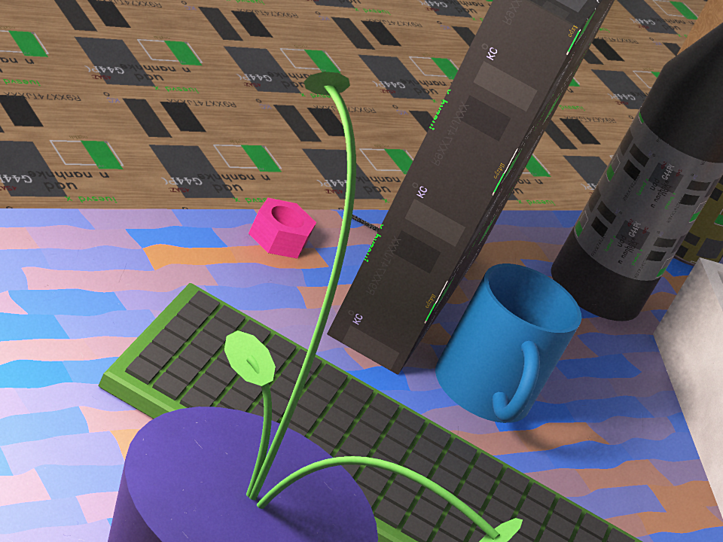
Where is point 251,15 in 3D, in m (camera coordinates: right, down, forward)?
(-0.203, -0.474, 3.734)

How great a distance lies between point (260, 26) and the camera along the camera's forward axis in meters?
3.712

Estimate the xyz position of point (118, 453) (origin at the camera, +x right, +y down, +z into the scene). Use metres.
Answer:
(-0.140, 0.106, 1.165)

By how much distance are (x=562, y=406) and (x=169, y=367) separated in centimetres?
30.8

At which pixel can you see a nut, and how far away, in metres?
(282, 228), 1.391 metres

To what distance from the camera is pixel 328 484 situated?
1021 mm

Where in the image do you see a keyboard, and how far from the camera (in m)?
[345, 427], 1.242 m

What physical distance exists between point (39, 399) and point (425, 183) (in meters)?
0.281

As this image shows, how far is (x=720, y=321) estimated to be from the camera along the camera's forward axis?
4.691 feet

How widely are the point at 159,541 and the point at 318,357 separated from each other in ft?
1.214

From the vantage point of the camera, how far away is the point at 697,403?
143.1 centimetres

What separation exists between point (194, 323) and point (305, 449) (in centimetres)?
25.0

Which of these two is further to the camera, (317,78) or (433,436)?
(433,436)

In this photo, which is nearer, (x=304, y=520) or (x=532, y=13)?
(x=304, y=520)

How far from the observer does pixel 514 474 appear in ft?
4.179

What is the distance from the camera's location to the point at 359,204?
131.48 inches

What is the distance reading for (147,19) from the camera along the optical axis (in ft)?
11.681

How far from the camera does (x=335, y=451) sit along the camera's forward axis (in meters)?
1.225

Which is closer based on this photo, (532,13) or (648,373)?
(532,13)
